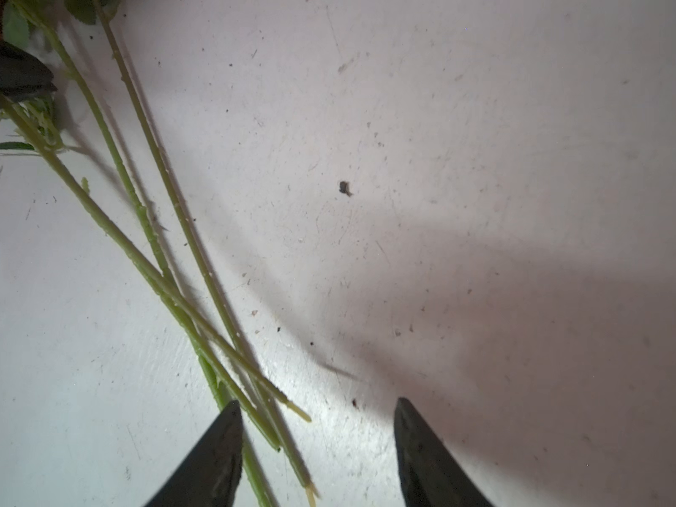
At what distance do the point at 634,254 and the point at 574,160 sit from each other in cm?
4.0

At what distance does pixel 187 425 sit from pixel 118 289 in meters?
0.094

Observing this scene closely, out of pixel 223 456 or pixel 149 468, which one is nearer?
pixel 223 456

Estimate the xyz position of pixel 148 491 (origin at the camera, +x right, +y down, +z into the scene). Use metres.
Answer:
(-0.114, 0.133, 0.163)

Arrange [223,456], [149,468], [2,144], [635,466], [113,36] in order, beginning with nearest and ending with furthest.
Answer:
1. [223,456]
2. [635,466]
3. [149,468]
4. [113,36]
5. [2,144]

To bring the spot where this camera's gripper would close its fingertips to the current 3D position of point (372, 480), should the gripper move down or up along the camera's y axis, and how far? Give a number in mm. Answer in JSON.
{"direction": "down", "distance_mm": 47}

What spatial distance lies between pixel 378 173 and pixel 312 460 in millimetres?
136

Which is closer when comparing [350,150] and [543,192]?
[543,192]

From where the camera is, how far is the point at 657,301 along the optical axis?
0.368 ft

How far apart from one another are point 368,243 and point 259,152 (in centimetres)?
8.0

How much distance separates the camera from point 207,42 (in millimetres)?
175

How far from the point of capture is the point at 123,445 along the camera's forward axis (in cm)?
17.0

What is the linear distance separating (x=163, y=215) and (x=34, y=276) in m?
0.130

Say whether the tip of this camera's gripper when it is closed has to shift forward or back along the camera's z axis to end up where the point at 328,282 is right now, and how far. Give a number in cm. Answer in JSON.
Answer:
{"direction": "forward", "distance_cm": 4.9}

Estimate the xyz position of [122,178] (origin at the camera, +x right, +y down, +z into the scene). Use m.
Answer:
(-0.142, -0.046, 0.177)

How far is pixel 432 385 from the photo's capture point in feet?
0.422

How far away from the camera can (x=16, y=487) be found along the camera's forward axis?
19.2cm

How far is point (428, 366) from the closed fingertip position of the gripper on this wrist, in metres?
0.057

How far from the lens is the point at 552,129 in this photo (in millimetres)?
125

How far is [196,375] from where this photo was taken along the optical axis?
16.0 centimetres

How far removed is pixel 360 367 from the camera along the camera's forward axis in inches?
5.39

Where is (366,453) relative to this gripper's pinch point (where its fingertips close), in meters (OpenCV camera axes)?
(0.018, 0.036, 0.038)

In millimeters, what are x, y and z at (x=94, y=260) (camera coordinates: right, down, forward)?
(-171, 5, 187)

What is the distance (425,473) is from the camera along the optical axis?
0.228ft

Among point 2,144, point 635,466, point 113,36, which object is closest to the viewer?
point 635,466

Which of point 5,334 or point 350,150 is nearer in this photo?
point 350,150

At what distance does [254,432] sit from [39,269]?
206 mm
